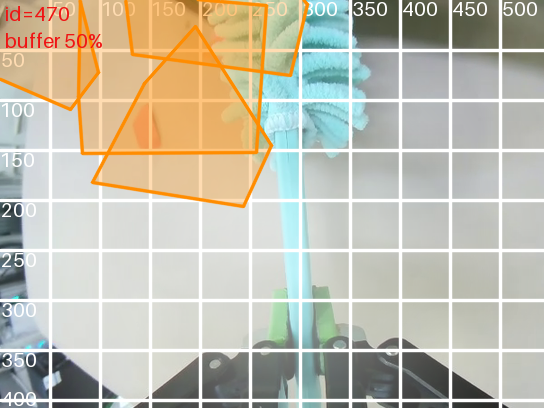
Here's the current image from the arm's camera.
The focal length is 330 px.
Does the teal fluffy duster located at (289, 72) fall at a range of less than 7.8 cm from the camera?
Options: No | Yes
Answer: No
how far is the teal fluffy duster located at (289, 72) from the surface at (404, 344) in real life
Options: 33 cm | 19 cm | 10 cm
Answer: 10 cm
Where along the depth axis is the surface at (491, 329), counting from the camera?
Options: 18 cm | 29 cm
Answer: 18 cm
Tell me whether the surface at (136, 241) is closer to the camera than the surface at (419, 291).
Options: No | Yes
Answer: No
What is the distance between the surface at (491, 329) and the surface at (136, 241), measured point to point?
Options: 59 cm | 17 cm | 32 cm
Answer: 32 cm
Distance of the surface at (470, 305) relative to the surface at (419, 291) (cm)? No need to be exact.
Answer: 4 cm
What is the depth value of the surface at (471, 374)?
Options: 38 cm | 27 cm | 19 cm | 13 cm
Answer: 19 cm
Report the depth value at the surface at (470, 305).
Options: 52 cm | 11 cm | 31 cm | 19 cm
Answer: 19 cm
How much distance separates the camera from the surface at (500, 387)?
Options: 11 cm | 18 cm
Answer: 18 cm
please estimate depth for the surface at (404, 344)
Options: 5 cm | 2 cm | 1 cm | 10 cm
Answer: 10 cm
